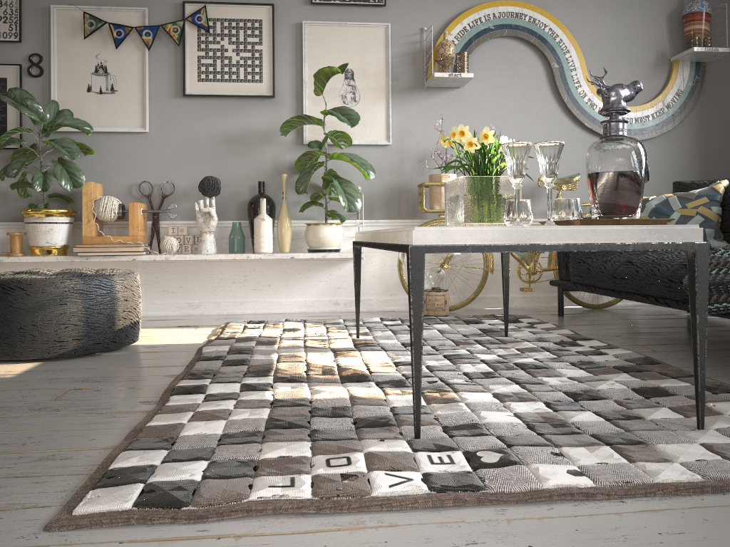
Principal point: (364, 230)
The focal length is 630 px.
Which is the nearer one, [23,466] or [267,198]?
[23,466]

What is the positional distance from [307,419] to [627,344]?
176 cm

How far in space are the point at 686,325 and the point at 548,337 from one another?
3.31 ft

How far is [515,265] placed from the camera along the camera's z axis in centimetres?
426

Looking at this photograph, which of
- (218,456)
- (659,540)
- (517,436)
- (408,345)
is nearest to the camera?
(659,540)

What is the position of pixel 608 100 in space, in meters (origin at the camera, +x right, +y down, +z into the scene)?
(0.64, -0.34, 1.66)

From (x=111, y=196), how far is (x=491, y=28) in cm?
271

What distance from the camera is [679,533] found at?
101 cm

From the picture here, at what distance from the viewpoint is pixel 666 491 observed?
117 centimetres

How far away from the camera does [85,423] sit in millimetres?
1667

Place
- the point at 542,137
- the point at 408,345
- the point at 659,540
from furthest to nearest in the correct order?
the point at 542,137
the point at 408,345
the point at 659,540

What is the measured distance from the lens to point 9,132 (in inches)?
138

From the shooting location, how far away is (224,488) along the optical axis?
3.78 ft

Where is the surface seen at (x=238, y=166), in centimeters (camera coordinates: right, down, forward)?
(-82, -41, 407)

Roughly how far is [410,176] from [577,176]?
1.06 metres

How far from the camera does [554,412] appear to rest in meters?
1.70

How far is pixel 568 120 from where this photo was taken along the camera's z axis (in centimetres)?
432

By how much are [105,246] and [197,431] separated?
2.49m

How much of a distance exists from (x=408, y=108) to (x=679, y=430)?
3012mm

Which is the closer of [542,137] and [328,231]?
[328,231]

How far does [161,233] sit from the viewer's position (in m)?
4.02

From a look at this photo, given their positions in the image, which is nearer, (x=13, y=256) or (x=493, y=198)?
(x=493, y=198)

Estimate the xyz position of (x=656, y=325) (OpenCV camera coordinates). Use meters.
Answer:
(1.54, 0.50, 3.33)
